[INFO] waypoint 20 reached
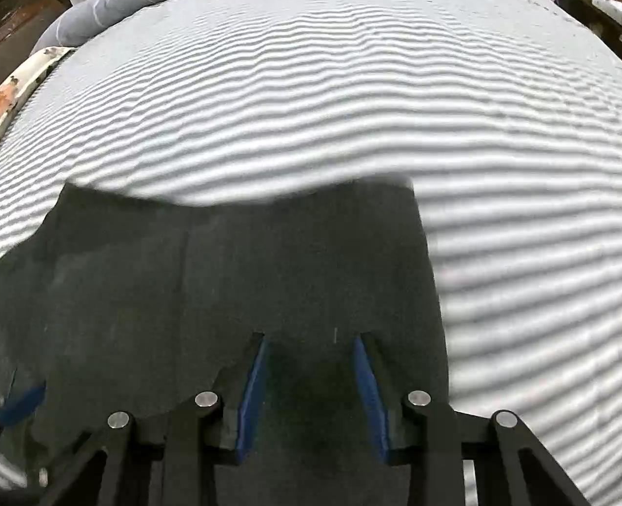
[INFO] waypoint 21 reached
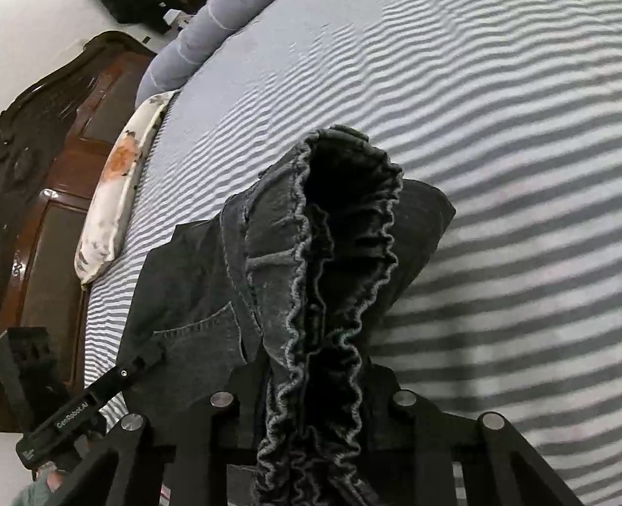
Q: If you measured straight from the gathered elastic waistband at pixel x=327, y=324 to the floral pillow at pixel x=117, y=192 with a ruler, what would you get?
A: Around 33.6 inches
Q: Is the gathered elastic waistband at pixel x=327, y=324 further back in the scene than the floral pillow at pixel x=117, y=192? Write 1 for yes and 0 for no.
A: 0
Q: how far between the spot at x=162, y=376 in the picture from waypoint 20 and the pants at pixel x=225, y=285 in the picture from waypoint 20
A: Around 2.4 inches
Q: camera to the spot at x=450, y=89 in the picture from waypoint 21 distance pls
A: Around 7.4 inches
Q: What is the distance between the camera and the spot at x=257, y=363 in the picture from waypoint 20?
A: Around 3.8 inches
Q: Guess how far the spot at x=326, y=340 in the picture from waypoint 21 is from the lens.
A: Around 3.3 inches
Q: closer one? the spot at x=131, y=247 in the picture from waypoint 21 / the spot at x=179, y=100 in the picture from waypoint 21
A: The spot at x=131, y=247 in the picture from waypoint 21
